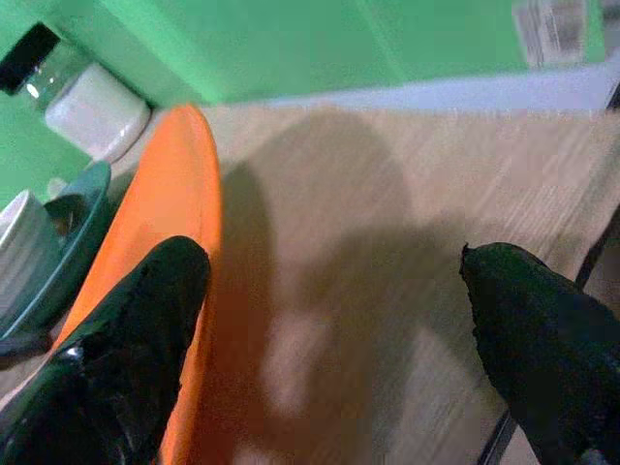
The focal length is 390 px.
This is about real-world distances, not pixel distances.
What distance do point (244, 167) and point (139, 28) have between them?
170 mm

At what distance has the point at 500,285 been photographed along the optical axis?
0.080 metres

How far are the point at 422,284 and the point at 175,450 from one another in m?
0.080

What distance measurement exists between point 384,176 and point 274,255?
58 mm

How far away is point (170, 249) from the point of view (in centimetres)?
8.8

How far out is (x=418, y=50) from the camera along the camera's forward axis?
16.3 cm

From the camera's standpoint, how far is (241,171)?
0.246 m

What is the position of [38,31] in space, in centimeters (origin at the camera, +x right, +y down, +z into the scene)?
(-31.3, -22.7, 45.0)

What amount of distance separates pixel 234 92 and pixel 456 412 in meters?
0.282

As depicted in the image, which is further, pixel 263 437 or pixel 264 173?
pixel 264 173

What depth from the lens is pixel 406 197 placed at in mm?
146

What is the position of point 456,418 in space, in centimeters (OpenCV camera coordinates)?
(3.6, 4.7, 9.6)

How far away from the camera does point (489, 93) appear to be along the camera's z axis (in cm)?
14.7

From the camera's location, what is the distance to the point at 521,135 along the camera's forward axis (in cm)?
12.9

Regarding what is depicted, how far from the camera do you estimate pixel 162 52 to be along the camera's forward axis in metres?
0.332

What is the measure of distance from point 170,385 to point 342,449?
5.8cm

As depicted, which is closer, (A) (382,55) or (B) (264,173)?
(A) (382,55)

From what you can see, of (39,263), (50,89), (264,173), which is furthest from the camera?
(50,89)

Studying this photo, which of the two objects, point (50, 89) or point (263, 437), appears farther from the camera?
point (50, 89)

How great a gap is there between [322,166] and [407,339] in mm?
104

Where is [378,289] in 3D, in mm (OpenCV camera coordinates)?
(23, 20, 129)

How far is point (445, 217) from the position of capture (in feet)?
0.427

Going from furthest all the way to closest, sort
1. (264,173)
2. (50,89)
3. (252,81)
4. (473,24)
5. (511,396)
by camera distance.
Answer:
1. (50,89)
2. (252,81)
3. (264,173)
4. (473,24)
5. (511,396)
